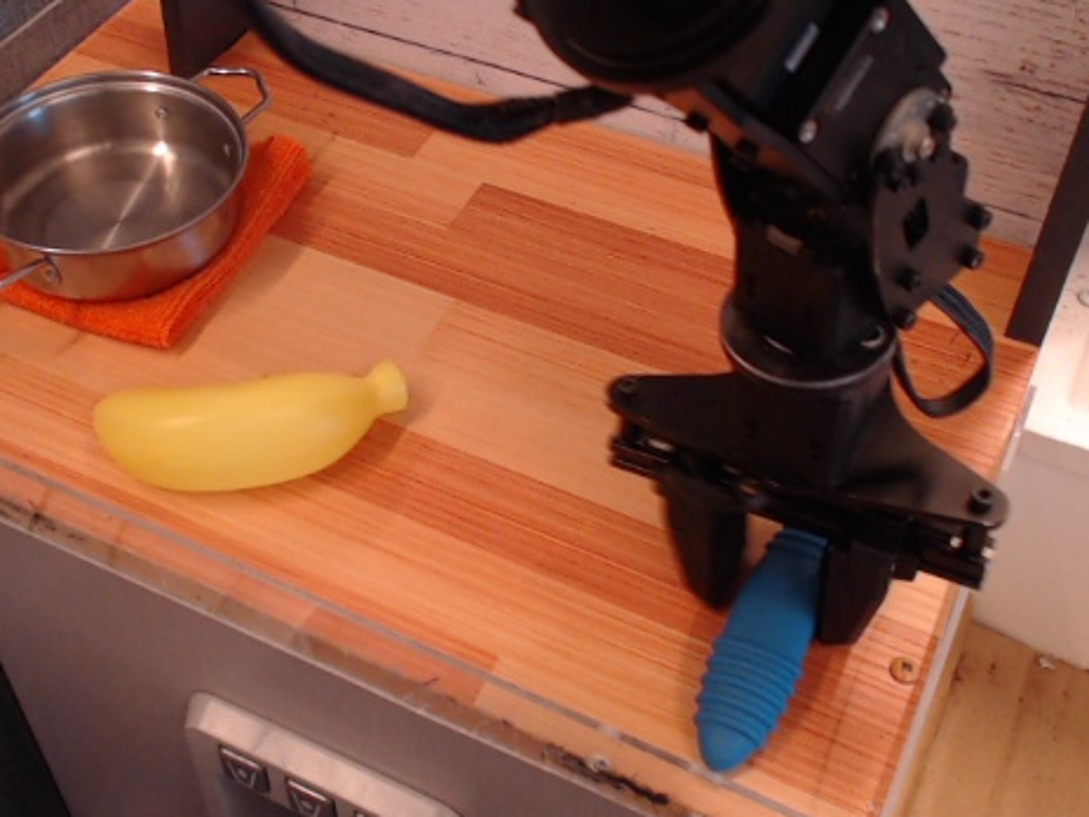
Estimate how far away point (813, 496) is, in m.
0.373
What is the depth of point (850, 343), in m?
0.318
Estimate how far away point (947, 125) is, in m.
0.276
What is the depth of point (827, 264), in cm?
29.7
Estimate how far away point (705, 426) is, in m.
0.370
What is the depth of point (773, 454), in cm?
35.4
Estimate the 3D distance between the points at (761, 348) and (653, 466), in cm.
7.7
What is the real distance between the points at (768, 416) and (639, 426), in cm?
5.2
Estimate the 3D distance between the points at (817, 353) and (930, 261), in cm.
3.1
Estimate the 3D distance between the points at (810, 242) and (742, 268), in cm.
2.4
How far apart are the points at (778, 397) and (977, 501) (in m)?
0.056
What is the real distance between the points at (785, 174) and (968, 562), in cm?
11.4
